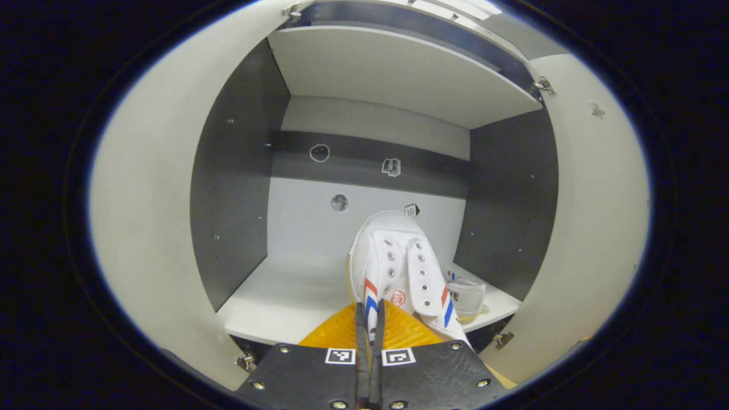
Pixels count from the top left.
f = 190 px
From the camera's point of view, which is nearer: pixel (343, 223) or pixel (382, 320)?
pixel (382, 320)
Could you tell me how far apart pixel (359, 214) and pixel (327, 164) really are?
0.194 m
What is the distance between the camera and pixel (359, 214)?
0.573 m
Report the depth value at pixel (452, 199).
0.617 m
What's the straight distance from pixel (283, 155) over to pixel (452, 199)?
0.580 m
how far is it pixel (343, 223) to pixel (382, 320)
0.483 m
